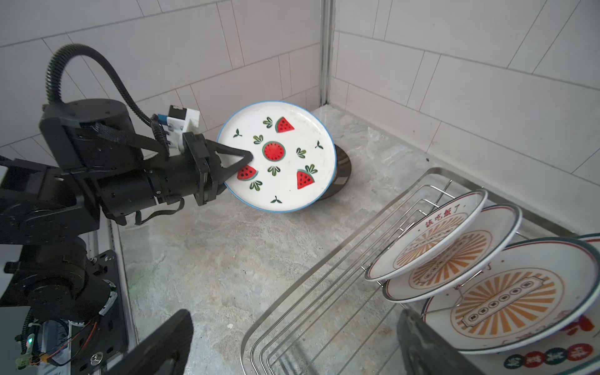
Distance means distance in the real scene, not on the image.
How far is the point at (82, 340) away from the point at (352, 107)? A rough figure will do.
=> 0.83 metres
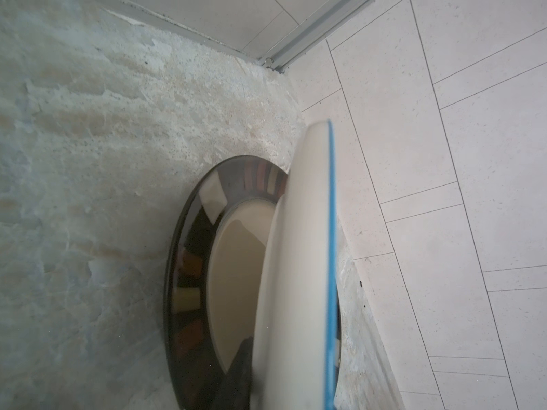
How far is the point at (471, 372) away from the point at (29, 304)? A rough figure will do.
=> 0.68 metres
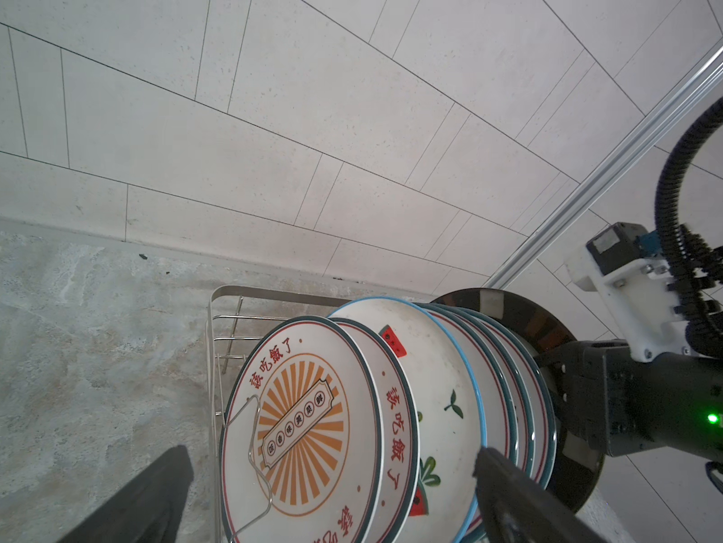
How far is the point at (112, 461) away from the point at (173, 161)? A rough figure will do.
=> 0.32 metres
